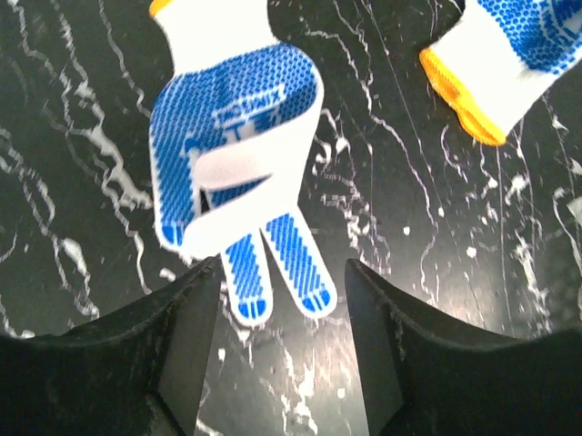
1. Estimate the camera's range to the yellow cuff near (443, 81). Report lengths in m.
0.224 metres
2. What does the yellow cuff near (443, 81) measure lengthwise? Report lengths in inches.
3.0 inches
